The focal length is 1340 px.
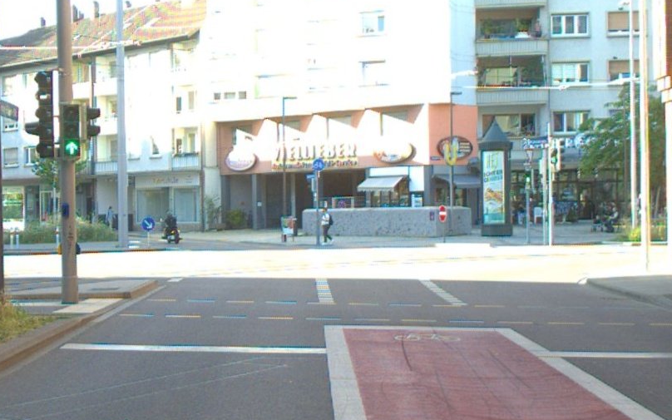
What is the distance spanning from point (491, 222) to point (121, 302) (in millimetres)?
46843

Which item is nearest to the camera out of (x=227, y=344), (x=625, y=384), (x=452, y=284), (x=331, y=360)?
(x=625, y=384)

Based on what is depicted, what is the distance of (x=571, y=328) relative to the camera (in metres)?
17.9

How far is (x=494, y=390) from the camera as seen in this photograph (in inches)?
465

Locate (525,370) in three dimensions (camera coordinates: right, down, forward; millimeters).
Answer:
(1834, 1491, 13388)

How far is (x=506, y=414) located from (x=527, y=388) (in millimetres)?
1637

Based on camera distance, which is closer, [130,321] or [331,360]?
[331,360]

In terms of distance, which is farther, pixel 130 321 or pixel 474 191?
pixel 474 191

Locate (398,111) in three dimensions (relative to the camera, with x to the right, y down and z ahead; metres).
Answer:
(3.59, -5.47, 79.39)

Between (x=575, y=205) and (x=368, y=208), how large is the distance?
1620 cm

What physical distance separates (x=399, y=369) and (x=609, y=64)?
233 ft

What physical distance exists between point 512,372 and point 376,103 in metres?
65.9

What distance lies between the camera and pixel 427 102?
255 ft

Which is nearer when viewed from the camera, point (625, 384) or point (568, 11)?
point (625, 384)

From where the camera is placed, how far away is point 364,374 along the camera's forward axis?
12781mm

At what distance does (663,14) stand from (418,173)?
4786 centimetres

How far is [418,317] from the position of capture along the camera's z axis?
19.5 m

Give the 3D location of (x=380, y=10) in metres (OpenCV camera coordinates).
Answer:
(2.51, -11.02, 78.49)

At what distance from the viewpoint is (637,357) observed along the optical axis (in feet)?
47.7

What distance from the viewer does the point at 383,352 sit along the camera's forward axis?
14.8 meters

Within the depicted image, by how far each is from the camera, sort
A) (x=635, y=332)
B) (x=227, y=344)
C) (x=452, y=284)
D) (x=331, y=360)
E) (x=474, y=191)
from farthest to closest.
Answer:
1. (x=474, y=191)
2. (x=452, y=284)
3. (x=635, y=332)
4. (x=227, y=344)
5. (x=331, y=360)

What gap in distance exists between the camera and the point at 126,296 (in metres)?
23.1

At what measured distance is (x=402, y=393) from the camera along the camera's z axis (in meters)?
11.5
